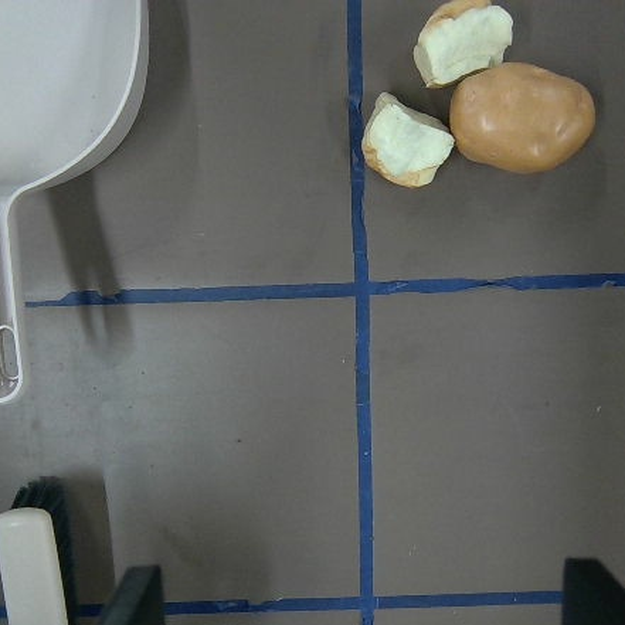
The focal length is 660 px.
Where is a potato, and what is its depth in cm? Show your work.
Location: (522, 116)
Endpoints: (452, 101), (590, 135)
Size in pixels = sqrt((590 - 452)**2 + (135 - 101)**2) = 142 px
Real size ~ 9.3 cm
Depth = focal length * real size / size in pixels = 660 * 9.3 / 142 = 43.2 cm
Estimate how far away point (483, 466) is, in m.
0.490
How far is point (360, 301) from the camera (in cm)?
47.7
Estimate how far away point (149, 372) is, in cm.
48.3
